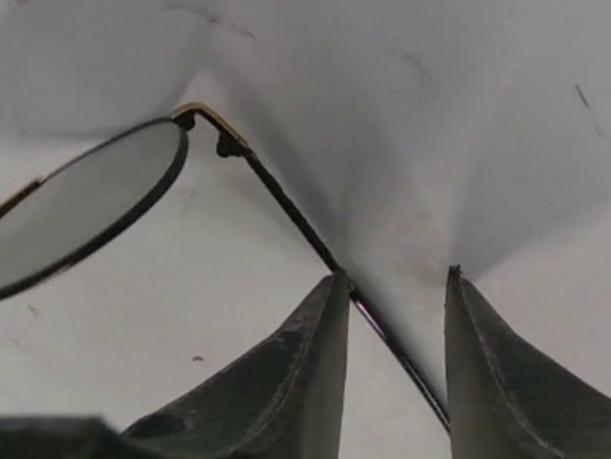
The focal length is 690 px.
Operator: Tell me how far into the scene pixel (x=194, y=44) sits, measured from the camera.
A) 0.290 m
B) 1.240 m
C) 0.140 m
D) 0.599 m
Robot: C)
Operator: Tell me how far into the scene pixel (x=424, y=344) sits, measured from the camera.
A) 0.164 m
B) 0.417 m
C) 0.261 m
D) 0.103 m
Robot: A)
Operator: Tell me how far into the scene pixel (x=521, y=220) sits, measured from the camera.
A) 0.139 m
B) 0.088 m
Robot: A)
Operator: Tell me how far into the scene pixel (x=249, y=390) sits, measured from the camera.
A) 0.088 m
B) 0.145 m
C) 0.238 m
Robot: A)
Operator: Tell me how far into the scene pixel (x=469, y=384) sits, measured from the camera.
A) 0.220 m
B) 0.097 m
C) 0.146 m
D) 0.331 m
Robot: B)
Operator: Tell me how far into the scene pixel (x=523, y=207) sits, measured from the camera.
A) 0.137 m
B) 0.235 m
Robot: A)
